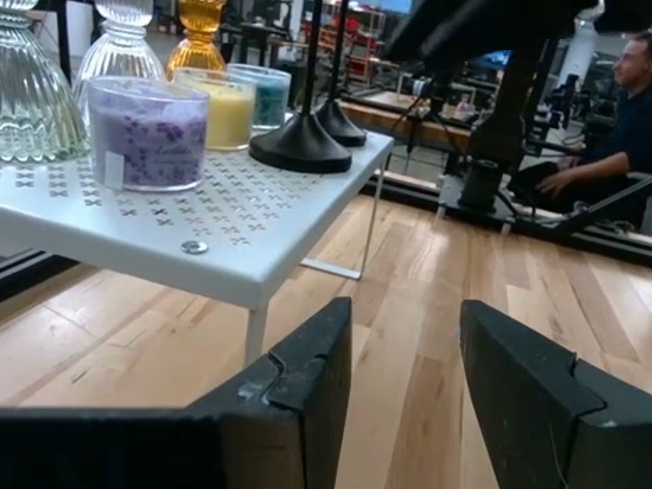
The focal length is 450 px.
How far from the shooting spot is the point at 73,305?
0.384 metres

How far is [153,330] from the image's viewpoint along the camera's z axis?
368 millimetres

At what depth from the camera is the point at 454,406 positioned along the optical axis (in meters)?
0.340

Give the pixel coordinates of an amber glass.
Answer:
(199, 28)

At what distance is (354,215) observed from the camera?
0.687 meters

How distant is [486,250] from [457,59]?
0.463m

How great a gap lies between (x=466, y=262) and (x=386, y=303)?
0.188m

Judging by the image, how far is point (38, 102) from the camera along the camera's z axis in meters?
0.245

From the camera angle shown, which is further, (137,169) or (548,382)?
(137,169)

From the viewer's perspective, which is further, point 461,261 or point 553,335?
point 461,261

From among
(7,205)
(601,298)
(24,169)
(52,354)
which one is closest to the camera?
(7,205)

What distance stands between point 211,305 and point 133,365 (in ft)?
0.298

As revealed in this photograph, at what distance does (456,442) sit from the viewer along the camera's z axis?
1.011ft

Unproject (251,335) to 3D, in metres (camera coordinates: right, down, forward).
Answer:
(-0.028, 0.035, 0.178)

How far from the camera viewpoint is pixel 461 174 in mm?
797

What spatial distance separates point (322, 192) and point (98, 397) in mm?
196

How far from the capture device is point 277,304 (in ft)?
1.451

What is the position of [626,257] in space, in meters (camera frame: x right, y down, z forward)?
(0.513, 0.021, 0.717)
